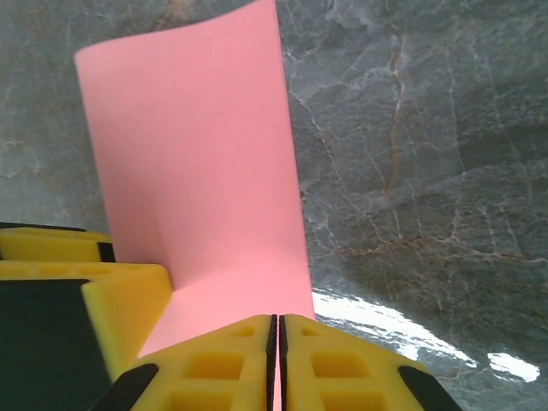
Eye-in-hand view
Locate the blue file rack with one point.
No blue file rack visible

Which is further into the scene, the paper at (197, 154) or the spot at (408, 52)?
paper at (197, 154)

